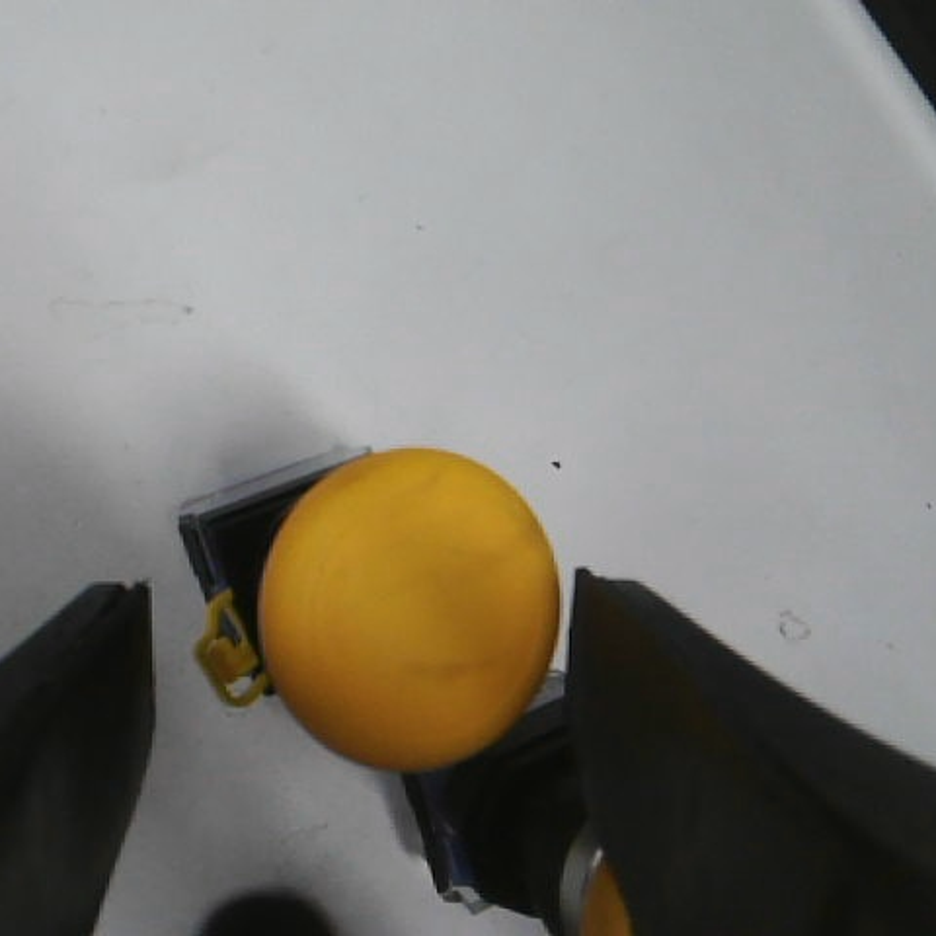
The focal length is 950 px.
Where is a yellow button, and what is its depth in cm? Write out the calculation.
Position in the image: (408, 595)
Edge pixels: (409, 449), (409, 769)
Span in the image = 769 − 449 = 320 px
Physical span ≈ 3.8 cm
Depth = focal length × physical span ÷ span in the image = 950 × 3.8 ÷ 320 = 11.3 cm
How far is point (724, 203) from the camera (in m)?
0.21
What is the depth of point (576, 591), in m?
0.12
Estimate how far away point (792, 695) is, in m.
0.09
